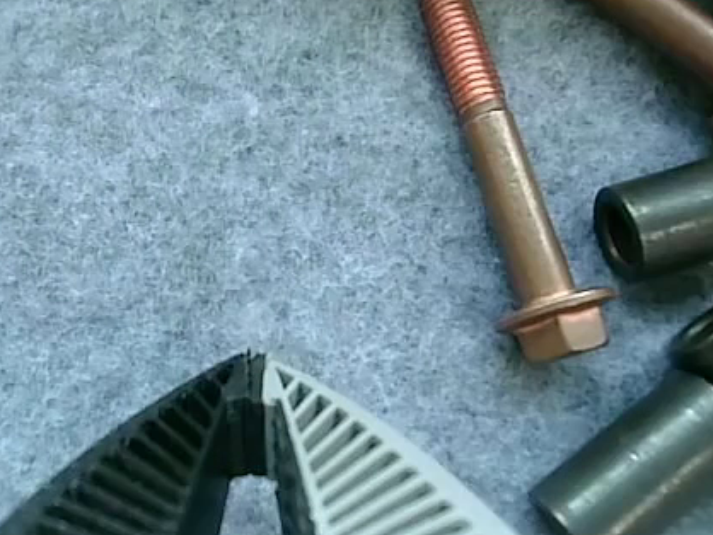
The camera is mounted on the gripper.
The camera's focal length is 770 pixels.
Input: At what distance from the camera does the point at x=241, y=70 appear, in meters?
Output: roughly 0.138 meters
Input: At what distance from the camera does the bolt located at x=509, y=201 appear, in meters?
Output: roughly 0.131 meters
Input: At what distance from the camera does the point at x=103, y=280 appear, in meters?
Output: roughly 0.132 meters
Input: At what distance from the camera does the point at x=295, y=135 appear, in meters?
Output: roughly 0.138 meters
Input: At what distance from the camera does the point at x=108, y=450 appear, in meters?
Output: roughly 0.099 meters
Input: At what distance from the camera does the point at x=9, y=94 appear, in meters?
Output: roughly 0.134 meters
